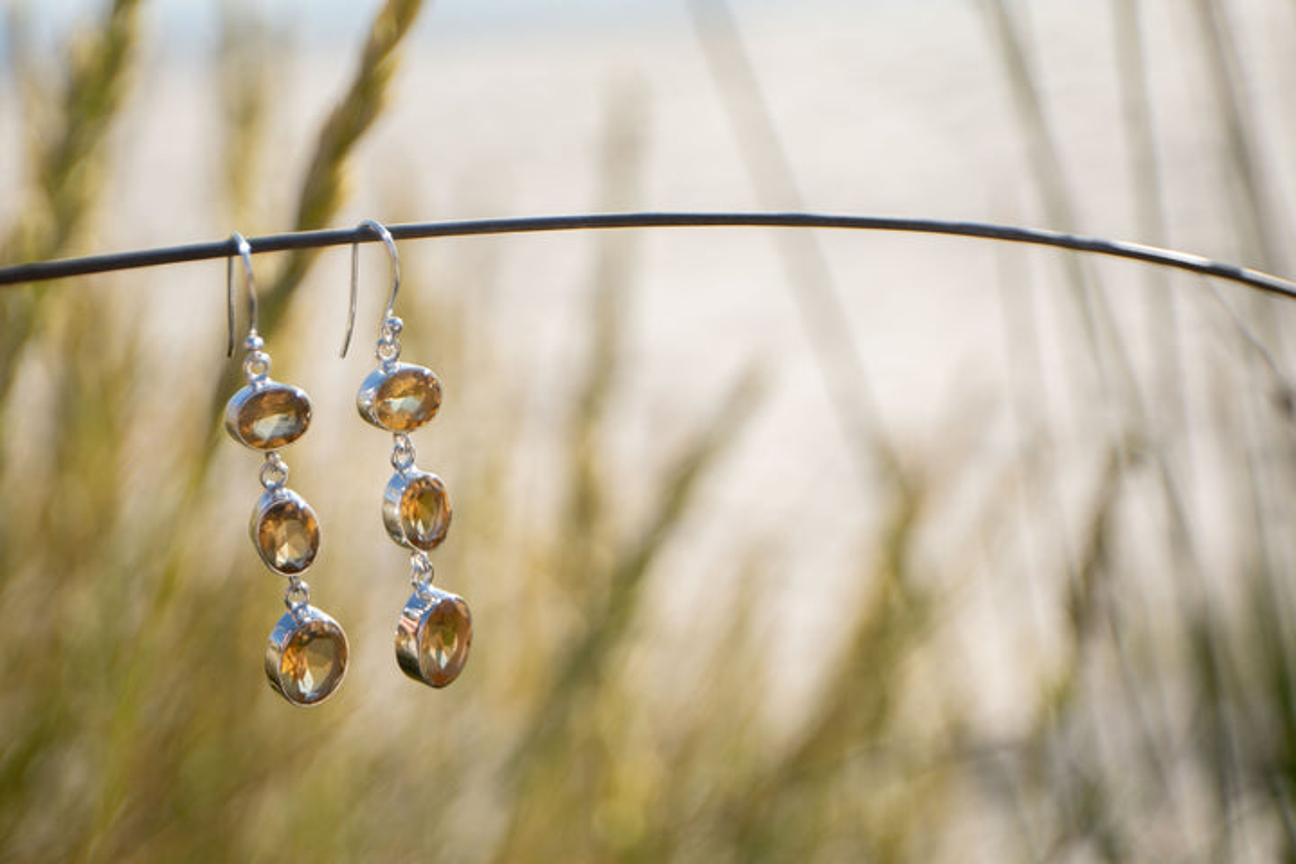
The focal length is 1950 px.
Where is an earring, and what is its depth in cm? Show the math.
Position in the image: (283, 512)
Edge pixels: (236, 234), (315, 702)
Size in pixels = √((315 − 236)² + (702 − 234)²) = 475 px
Real size ≈ 5.4 cm
Depth = focal length × real size ÷ size in pixels = 1950 × 5.4 ÷ 475 = 22.2 cm
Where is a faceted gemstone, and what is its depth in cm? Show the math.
Position in the image: (434, 638)
Edge pixels: (431, 684), (438, 591)
Size in pixels = √((438 − 431)² + (684 − 591)²) = 93 px
Real size ≈ 1.1 cm
Depth = focal length × real size ÷ size in pixels = 1950 × 1.1 ÷ 93 = 23.1 cm
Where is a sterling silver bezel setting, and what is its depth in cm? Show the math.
Position in the image: (285, 641)
Edge pixels: (301, 706), (306, 603)
Size in pixels = √((306 − 301)² + (706 − 603)²) = 103 px
Real size ≈ 1.2 cm
Depth = focal length × real size ÷ size in pixels = 1950 × 1.2 ÷ 103 = 22.7 cm
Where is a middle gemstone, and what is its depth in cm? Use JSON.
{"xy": [285, 531], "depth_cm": 22.1}
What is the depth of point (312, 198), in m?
0.22
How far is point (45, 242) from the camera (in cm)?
23.9
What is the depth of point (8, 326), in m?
0.23
